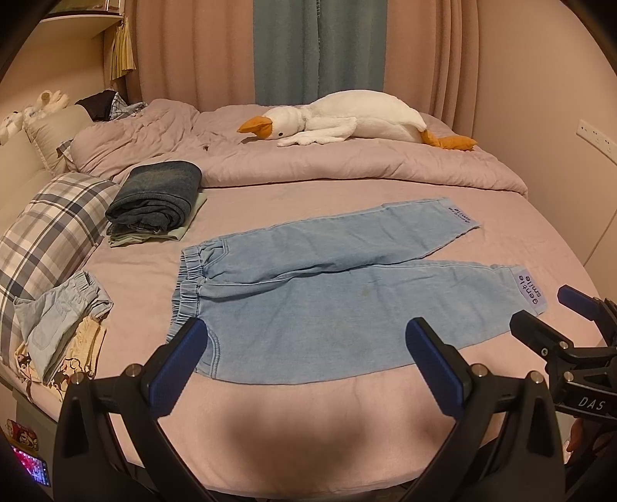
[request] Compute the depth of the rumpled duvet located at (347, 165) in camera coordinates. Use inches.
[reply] Estimated at 24.5 in.
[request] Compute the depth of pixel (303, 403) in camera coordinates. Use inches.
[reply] Estimated at 9.3 in.
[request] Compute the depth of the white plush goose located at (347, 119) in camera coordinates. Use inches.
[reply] Estimated at 28.2 in.
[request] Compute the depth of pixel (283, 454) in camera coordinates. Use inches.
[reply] Estimated at 7.4 in.
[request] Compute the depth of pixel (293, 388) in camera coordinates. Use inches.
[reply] Estimated at 9.8 in.
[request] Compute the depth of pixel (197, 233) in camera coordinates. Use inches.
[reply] Estimated at 18.8 in.
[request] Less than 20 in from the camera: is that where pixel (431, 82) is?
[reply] no
